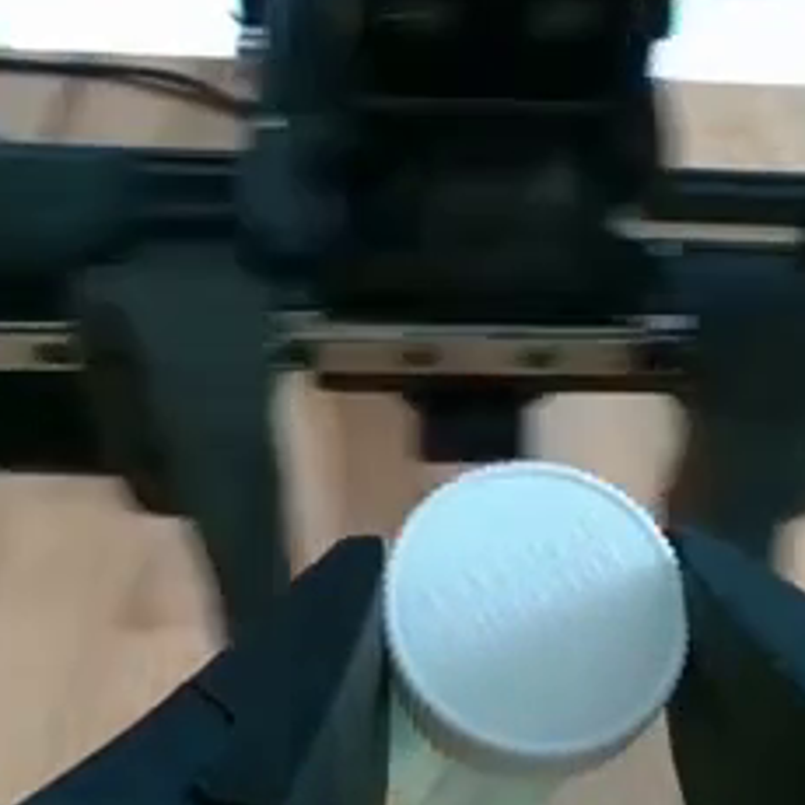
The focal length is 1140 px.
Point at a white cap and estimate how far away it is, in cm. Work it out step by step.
Position in the image: (533, 607)
Endpoints: (533, 463), (533, 771)
Size in the image = 771 - 463 = 308 px
Real size ≈ 2.6 cm
Distance from the camera = focal length × real size / size in the image = 1140 × 2.6 / 308 = 9.6 cm
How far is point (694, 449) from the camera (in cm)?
18.2
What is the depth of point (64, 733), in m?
0.374
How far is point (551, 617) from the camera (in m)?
0.091
